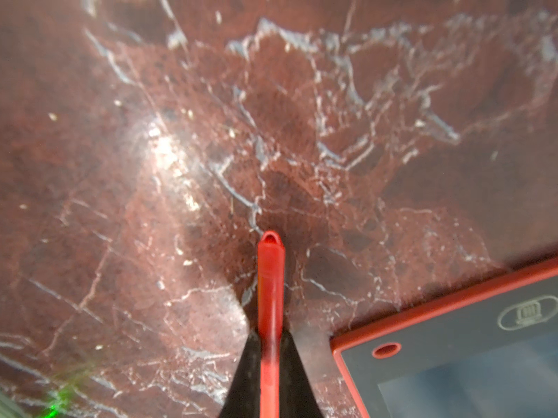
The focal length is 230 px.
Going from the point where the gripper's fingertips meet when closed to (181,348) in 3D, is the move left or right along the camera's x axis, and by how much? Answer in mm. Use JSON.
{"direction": "left", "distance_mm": 36}

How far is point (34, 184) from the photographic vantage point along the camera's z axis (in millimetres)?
67

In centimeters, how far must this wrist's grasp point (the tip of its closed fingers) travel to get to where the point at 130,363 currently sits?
6.1

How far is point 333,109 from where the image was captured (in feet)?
0.21

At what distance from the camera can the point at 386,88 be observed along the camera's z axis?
62mm

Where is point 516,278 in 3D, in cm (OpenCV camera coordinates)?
(8.3, 2.3, 8.6)

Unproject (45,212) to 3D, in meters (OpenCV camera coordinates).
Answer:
(-0.074, 0.001, 0.071)

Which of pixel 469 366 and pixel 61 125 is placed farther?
pixel 469 366

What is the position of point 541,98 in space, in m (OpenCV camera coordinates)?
(0.070, -0.028, 0.065)

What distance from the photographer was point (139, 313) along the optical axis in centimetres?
8.8

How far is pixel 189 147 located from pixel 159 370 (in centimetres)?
9.4

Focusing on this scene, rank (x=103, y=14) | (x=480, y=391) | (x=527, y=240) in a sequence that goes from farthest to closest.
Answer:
(x=480, y=391) > (x=527, y=240) > (x=103, y=14)

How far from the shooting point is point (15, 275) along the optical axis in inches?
3.10

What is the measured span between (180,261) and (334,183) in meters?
0.06

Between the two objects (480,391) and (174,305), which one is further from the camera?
(480,391)

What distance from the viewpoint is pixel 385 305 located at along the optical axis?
91 millimetres

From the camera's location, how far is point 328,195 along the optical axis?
0.239 ft

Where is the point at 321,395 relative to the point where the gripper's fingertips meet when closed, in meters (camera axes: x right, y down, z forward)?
(0.024, 0.032, 0.016)

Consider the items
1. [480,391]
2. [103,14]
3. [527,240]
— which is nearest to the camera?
[103,14]

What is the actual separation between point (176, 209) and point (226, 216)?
0.052 feet

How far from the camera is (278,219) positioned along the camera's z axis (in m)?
0.07

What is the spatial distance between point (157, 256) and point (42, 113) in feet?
0.16

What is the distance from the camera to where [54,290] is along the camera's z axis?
8.2cm

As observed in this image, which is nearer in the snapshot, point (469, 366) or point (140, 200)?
point (140, 200)

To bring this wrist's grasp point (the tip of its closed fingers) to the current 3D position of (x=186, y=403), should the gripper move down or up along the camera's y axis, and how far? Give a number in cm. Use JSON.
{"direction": "down", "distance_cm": 3.7}

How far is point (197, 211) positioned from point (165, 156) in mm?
18
